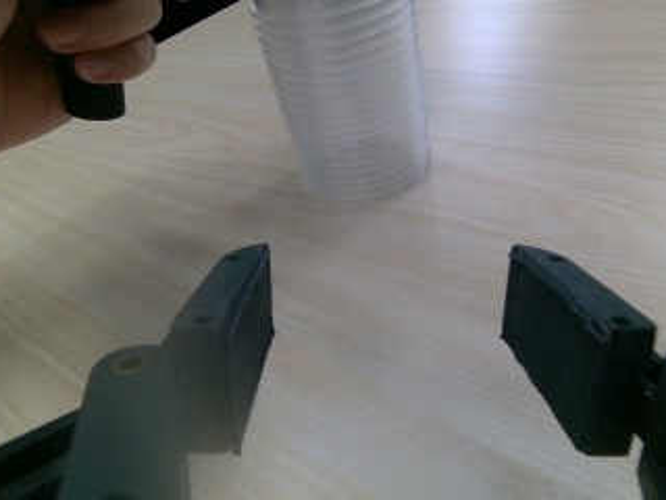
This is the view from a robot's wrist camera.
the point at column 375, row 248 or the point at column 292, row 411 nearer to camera The point at column 292, row 411.
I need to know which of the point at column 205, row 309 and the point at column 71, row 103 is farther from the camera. The point at column 71, row 103.
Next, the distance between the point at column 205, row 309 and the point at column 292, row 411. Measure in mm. About 93 mm.
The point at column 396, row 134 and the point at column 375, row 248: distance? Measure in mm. About 54 mm.
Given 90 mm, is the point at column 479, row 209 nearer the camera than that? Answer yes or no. No.
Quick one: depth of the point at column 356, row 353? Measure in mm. About 166 mm.
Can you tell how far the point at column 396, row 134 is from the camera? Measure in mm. About 208 mm.
